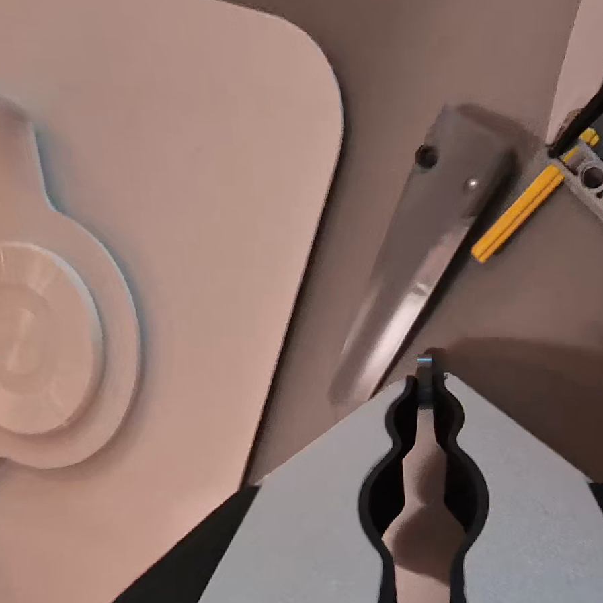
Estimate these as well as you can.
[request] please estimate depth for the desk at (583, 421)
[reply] 128 millimetres
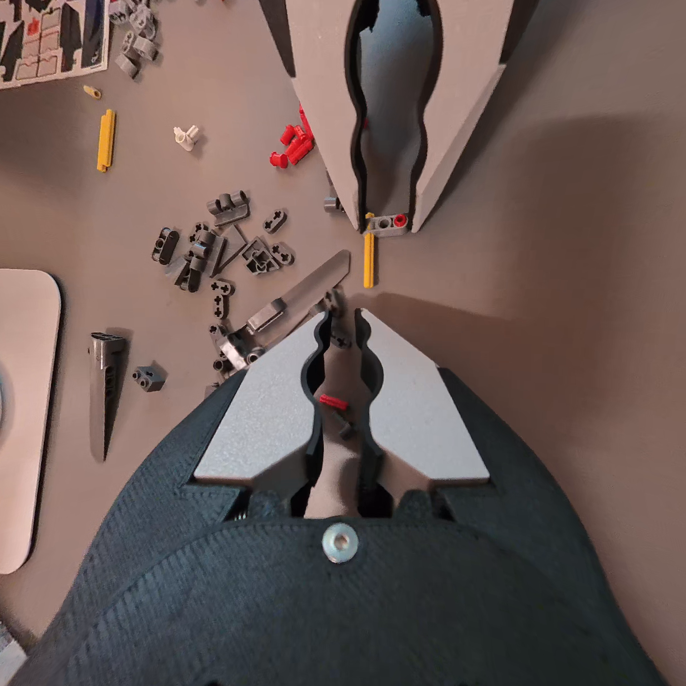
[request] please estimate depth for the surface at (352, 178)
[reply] 123 millimetres
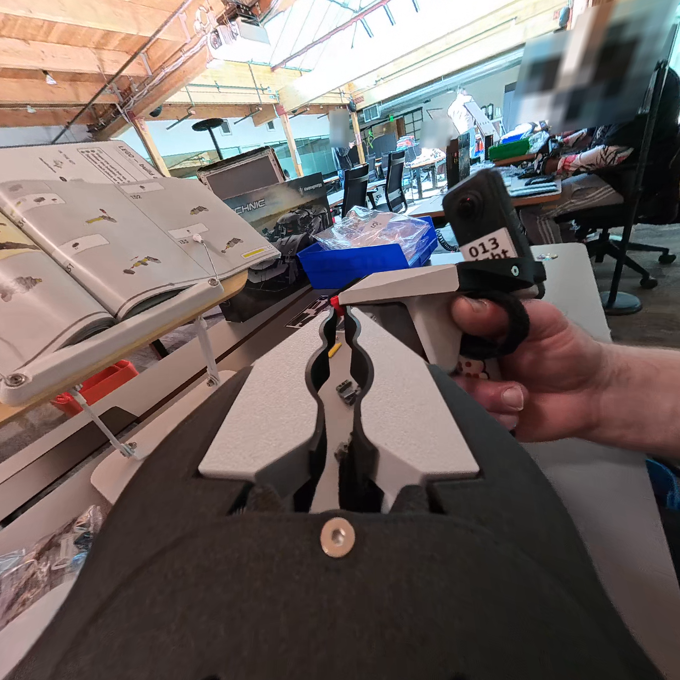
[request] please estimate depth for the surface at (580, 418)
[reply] 184 millimetres
